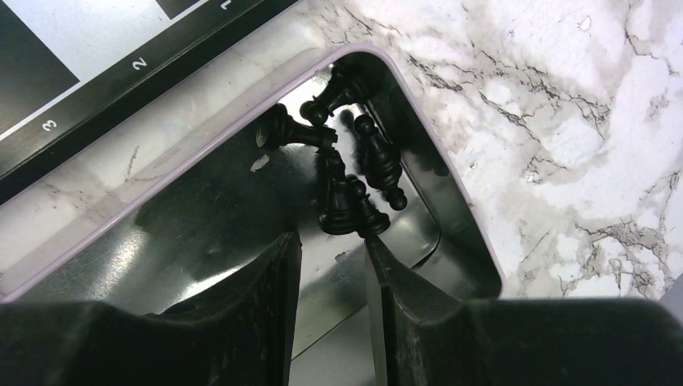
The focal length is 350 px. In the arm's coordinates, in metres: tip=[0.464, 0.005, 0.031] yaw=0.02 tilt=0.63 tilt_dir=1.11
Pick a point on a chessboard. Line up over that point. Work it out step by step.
Chessboard: at (96, 54)
Going straight down, the gripper lands at: (329, 236)
Offset right in the image: about -0.071 m
Offset up in the image: about 0.073 m
Image right, in the arm's axes = (cos(yaw), sin(yaw)) = (cos(0.02), sin(0.02)) = (1.000, 0.020)
Image up, in the arm's axes = (-sin(yaw), cos(yaw)) = (-0.020, 1.000)
Move = offset right * image right + offset up * image up = -0.071 * (1.000, 0.020) + 0.073 * (-0.020, 1.000) = (-0.072, 0.072) m
Goal = tip + move = (0.464, 0.005) + (-0.072, 0.072) = (0.392, 0.077) m
Distance to move = sqrt((-0.072)^2 + 0.072^2) = 0.102 m
Lined up before the move (within 0.02 m)? 0.102 >= 0.02, so no
